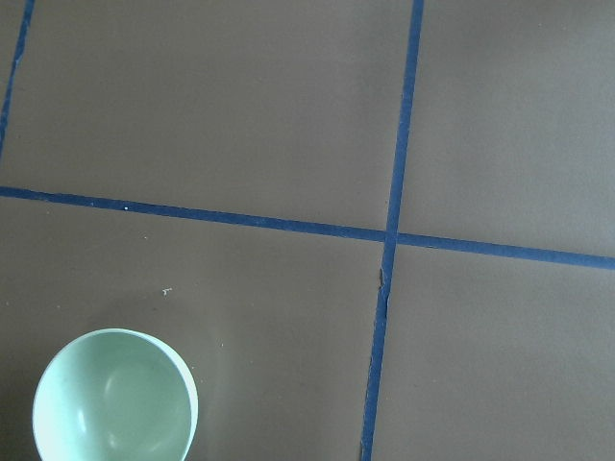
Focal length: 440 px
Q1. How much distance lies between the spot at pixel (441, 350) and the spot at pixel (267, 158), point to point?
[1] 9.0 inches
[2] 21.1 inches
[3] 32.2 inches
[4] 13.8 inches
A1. [1] 9.0 inches

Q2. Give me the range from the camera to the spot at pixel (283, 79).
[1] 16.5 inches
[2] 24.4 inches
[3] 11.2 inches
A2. [1] 16.5 inches

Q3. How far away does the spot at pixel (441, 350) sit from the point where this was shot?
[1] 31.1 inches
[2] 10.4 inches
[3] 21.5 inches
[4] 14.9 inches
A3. [4] 14.9 inches

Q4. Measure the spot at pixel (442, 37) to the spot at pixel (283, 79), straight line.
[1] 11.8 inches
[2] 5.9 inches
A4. [2] 5.9 inches

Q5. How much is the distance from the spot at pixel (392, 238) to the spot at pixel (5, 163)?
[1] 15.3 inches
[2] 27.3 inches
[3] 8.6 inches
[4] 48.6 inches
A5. [1] 15.3 inches

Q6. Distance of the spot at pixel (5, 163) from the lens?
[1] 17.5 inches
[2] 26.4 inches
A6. [1] 17.5 inches

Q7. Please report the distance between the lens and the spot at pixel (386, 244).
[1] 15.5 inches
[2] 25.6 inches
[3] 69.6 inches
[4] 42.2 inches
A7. [1] 15.5 inches

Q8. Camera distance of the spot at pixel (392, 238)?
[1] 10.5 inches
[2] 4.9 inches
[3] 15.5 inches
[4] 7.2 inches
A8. [3] 15.5 inches

